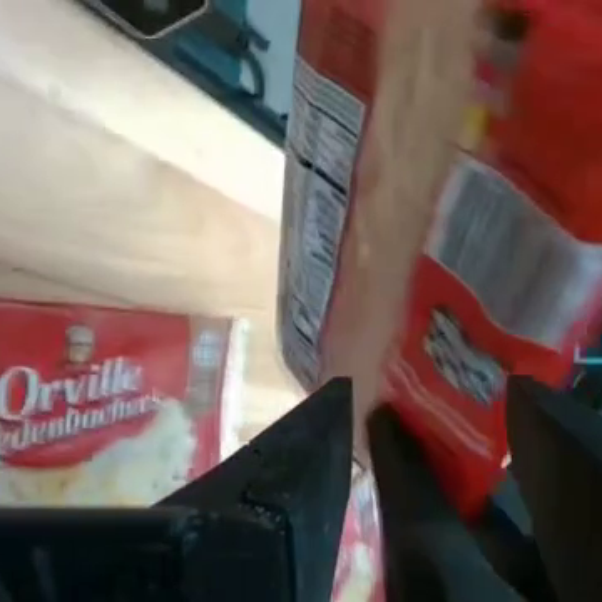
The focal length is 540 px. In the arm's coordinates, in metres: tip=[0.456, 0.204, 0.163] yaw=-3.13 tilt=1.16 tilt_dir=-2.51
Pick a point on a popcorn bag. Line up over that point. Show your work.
Popcorn bag: pixel (504, 122)
Going straight down, the gripper lands at: (17, 400)
Error right in the image: about -0.002 m
Error up in the image: about 0.054 m
Image right, in the arm's axes = (cos(yaw), sin(yaw)) = (cos(-3.13), sin(-3.13)) = (-1.000, -0.012)
Image up, in the arm's axes = (-sin(yaw), cos(yaw)) = (0.012, -1.000)
Move = error right * image right + error up * image up = -0.002 * (-1.000, -0.012) + 0.054 * (0.012, -1.000) = (0.003, -0.054) m
Target = tip + move = (0.456, 0.204) + (0.003, -0.054) = (0.459, 0.150) m
Distance to move = sqrt(0.003^2 + (-0.054)^2) = 0.054 m
Lined up already (within 0.02 m)? 0.054 >= 0.02, so no
